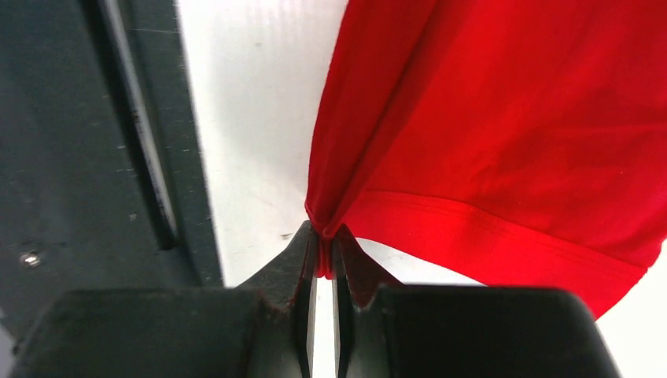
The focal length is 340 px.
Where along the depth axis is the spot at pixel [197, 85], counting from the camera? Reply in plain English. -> Maybe 13.5 cm.
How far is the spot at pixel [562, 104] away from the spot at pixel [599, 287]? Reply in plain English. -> It comes to 10.4 cm.
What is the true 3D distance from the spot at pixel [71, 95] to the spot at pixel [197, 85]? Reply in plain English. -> Approximately 5.6 cm.
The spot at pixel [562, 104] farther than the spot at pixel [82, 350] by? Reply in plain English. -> Depth difference is 9.6 cm.
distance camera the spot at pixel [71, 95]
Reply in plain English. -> Estimated at 14.1 cm.
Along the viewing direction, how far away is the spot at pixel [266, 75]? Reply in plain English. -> Its depth is about 13.1 cm.
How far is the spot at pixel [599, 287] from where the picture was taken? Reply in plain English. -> I'd estimate 17.0 cm.
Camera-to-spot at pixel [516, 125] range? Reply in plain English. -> Approximately 13.1 cm.
